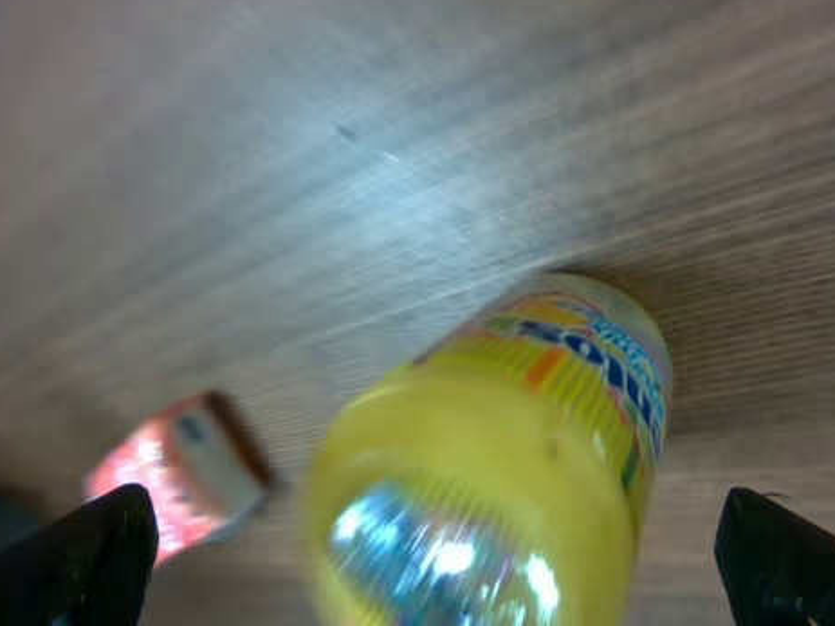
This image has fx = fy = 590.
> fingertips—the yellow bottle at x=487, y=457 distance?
Looks like 20 millimeters.
